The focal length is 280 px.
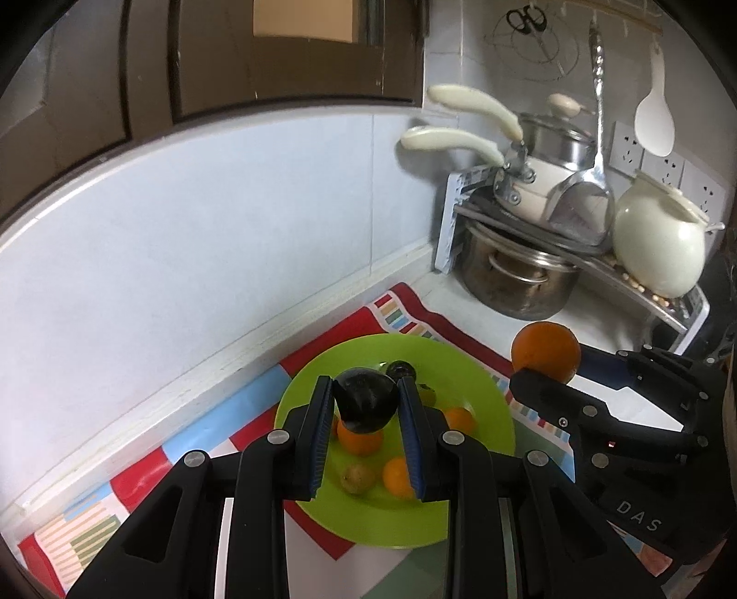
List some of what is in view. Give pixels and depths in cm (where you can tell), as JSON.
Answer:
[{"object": "white rice paddle", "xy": [653, 120]}, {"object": "white counter", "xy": [465, 300], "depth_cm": 40.3}, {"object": "metal rack", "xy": [642, 299]}, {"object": "steel spatula", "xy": [594, 184]}, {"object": "steel pot", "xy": [520, 286]}, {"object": "green plate", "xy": [479, 368], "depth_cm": 28.1}]

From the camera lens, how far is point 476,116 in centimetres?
34.9

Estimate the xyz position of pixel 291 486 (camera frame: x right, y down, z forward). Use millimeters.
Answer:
(-20, 47, 64)

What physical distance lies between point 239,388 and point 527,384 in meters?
0.253

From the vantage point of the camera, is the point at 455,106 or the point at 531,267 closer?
the point at 455,106

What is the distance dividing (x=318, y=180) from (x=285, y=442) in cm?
22.7

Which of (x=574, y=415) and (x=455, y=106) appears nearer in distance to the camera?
(x=574, y=415)

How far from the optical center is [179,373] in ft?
0.714

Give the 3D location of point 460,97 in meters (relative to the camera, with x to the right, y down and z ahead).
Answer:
(0.094, -0.212, 0.209)

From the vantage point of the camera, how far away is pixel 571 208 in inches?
10.04

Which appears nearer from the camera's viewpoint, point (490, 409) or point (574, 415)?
point (574, 415)

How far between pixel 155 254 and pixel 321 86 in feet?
0.809

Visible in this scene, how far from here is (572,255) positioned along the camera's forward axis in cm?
26.9

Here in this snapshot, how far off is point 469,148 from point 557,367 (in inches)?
10.34

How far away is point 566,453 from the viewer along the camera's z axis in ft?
0.706

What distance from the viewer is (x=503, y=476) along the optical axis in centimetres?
6.3

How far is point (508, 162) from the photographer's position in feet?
1.001

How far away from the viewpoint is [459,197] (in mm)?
356
